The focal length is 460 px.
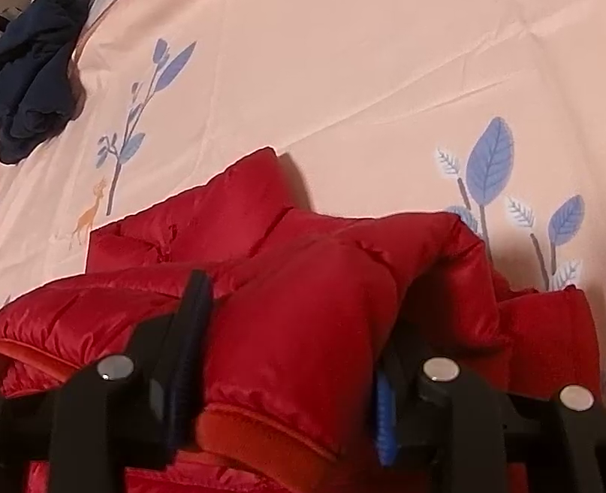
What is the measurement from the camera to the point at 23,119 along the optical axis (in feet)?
1.916

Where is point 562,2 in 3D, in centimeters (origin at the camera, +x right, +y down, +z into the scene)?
(14.3, -12.2, 19.4)

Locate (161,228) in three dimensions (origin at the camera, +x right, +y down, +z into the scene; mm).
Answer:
(-98, -11, 313)

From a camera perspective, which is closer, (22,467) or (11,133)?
(22,467)

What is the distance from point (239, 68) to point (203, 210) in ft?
0.527

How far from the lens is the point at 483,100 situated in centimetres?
21.3

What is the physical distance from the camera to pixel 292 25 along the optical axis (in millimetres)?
340

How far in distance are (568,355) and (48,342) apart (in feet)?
0.537

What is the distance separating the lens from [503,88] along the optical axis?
0.679ft

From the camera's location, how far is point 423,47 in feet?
0.813

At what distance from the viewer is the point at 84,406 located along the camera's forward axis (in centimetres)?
7.0

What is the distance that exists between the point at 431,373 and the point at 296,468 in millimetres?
31

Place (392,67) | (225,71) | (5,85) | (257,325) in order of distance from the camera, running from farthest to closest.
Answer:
(5,85), (225,71), (392,67), (257,325)

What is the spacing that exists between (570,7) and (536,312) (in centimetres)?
16.7

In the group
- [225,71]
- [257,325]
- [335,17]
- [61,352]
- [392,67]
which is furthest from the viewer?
[225,71]

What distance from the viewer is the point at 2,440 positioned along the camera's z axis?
2.50 inches

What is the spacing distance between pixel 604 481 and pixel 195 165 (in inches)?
13.31

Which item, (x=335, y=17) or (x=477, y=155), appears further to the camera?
(x=335, y=17)

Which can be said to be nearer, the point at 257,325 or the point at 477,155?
the point at 257,325

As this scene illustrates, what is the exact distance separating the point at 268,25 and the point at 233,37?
0.153 feet

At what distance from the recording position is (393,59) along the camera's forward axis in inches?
10.28

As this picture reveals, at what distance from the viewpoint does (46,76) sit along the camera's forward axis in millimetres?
560

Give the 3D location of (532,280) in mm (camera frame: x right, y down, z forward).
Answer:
(93, 17, 172)
